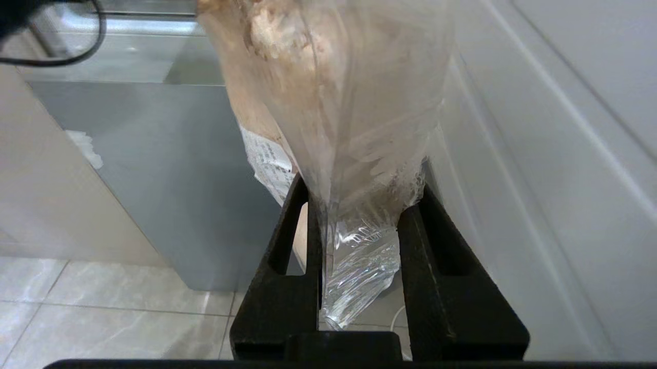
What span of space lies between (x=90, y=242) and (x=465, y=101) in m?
1.172

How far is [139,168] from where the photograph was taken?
25.06 inches

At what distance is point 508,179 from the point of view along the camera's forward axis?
21.5 cm

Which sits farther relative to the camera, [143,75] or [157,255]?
[157,255]

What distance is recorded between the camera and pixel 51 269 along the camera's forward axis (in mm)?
1113

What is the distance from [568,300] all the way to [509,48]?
0.157 meters

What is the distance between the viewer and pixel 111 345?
97.0 centimetres

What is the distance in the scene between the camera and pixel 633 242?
0.433 ft

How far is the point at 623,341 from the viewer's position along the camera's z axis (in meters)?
0.136

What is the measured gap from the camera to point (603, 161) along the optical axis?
146mm

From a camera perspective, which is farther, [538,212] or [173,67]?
[173,67]

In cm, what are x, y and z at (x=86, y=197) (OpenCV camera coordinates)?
(-63.4, 3.0, 85.3)

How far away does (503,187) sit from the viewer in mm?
220

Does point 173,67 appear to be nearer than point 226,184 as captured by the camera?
Yes

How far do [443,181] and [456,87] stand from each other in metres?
0.085

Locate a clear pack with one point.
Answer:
[333,102]

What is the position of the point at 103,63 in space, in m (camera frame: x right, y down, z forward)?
(-0.360, -0.194, 0.521)

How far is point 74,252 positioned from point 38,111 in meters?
0.628
